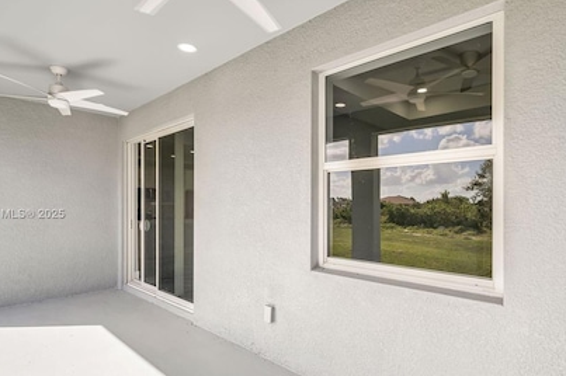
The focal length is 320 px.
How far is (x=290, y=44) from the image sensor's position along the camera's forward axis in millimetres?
2662

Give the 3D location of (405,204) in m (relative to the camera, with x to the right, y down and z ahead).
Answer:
(0.82, 0.11, 2.02)

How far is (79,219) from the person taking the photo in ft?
16.8

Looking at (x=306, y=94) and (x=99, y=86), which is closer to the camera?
(x=306, y=94)

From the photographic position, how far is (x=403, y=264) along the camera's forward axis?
6.46 ft

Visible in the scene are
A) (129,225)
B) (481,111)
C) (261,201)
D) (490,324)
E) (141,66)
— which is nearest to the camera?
(490,324)

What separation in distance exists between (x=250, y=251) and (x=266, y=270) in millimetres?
254

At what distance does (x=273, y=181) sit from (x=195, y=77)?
5.67 ft

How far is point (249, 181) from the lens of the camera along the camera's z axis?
9.76 ft

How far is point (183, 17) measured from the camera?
2.58m

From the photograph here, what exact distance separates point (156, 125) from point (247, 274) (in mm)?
2575

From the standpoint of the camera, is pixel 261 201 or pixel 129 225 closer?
pixel 261 201

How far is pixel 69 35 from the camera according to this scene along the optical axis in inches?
118

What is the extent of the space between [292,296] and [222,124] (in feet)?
5.94

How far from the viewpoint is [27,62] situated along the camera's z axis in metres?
3.61

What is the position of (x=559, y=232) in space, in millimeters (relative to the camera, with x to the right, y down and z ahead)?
(1228, 194, 1232)

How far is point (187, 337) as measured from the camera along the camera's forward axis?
3.27 m

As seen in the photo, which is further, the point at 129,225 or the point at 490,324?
the point at 129,225

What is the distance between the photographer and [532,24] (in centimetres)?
139

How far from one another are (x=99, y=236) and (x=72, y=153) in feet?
3.99

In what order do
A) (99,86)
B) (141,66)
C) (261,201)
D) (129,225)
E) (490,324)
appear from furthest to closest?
(129,225) → (99,86) → (141,66) → (261,201) → (490,324)

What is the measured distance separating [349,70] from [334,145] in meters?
0.55

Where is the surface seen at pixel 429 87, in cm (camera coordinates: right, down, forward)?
(94, -63, 198)
